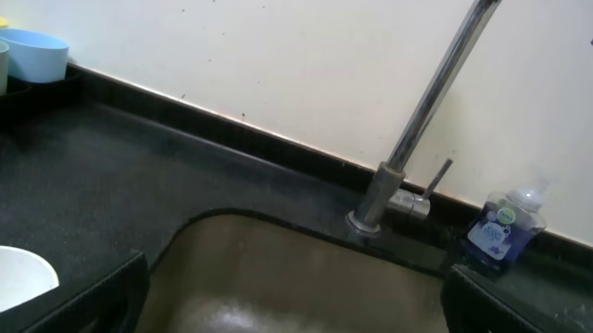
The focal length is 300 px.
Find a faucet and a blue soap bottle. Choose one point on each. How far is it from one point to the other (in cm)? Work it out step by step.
Faucet: at (385, 194), depth: about 40.6 cm
Blue soap bottle: at (507, 223), depth: about 44.1 cm
Gap in the image plane: about 19.4 cm
Depth gap = 44.1 - 40.6 = 3.5 cm
Total distance = sqrt(gap in the image plane^2 + depth gap^2) = sqrt(19.4^2 + 3.5^2) = 19.7 cm
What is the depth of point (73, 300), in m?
0.065
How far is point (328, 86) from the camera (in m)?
0.470
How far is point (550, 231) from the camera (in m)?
0.537
